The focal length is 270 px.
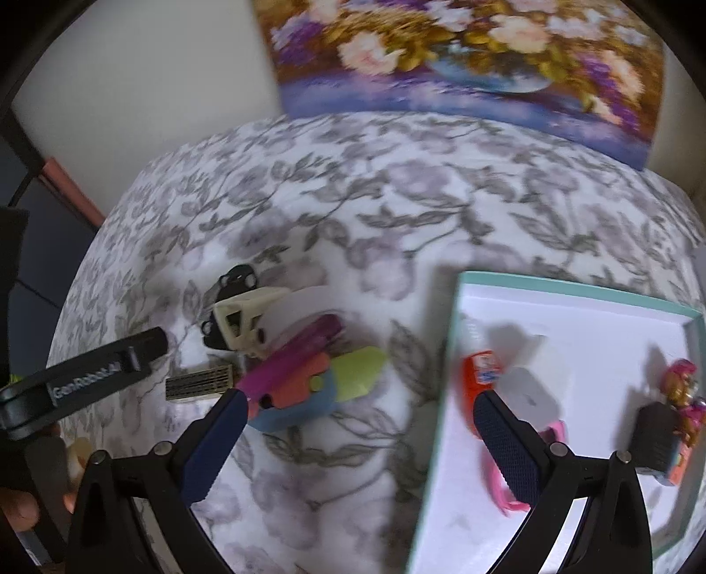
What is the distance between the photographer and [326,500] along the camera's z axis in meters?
0.147

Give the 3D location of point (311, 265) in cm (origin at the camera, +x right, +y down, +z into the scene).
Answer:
(-3.9, -3.7, 22.1)

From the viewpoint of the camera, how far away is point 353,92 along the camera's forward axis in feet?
0.974

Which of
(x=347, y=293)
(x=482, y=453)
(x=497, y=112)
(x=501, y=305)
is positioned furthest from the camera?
(x=497, y=112)

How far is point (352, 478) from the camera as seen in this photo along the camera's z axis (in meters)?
0.151

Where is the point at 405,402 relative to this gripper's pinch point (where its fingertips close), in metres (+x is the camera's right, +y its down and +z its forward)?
(0.029, 0.022, 0.036)

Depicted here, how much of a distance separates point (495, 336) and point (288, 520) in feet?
0.629

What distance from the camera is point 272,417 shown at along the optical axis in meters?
0.158

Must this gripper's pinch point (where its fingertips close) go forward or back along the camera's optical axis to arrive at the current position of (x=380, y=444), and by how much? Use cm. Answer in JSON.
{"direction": "forward", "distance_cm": 2.7}

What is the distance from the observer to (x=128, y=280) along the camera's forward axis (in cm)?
28.2

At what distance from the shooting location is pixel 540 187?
0.209m

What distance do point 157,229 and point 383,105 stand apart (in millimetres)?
377

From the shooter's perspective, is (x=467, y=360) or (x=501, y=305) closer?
(x=467, y=360)

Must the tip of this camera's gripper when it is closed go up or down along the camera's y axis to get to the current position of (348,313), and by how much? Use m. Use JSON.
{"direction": "up", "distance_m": 0.034}

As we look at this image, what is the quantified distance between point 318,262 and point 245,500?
0.199 meters

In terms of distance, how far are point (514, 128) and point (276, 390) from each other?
0.403m

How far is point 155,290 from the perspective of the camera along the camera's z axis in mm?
249

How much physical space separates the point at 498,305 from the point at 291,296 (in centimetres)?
13.9

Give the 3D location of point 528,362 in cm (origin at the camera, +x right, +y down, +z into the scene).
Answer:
(8.7, 2.6, 11.7)

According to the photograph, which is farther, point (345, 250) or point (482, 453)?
point (345, 250)

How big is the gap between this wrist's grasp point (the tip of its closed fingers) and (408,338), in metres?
0.064

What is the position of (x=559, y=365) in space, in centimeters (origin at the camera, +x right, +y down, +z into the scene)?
(11.4, 3.1, 12.0)

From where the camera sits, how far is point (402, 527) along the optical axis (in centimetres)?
13.0

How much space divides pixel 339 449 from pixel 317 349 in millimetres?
68

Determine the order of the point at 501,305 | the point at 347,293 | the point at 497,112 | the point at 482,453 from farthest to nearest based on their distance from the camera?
the point at 497,112, the point at 347,293, the point at 501,305, the point at 482,453

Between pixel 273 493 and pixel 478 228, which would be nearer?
pixel 273 493

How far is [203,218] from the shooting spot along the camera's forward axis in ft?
0.943
